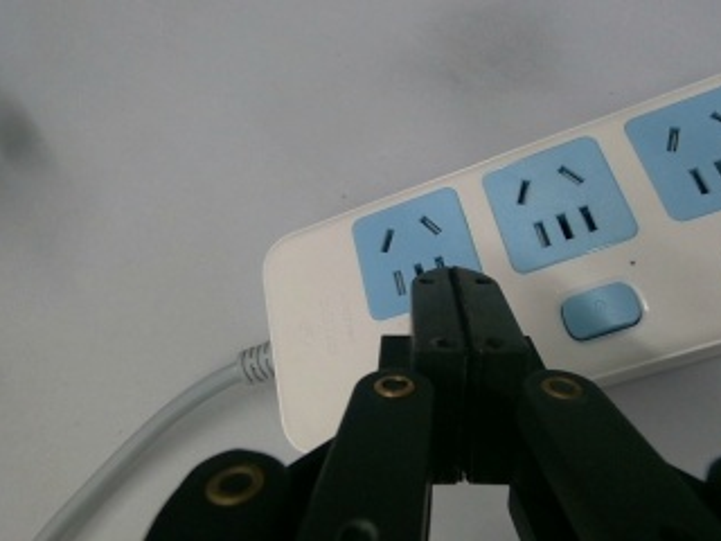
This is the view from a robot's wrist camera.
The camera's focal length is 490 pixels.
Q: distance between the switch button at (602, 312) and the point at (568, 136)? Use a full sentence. distance from the switch button at (602, 312) to the point at (568, 136) is roughly 5.4 centimetres
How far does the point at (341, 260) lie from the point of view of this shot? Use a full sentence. The camera depth at the point at (341, 260) is 15.1 centimetres.
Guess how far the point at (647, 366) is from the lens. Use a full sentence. The image puts the point at (647, 366) at a depth of 11.3 centimetres.
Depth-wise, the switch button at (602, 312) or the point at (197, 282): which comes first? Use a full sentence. The nearer to the camera, of the switch button at (602, 312) and the point at (197, 282), is the switch button at (602, 312).
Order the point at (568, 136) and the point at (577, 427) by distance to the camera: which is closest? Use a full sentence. Between the point at (577, 427) and the point at (568, 136), the nearer to the camera turns out to be the point at (577, 427).
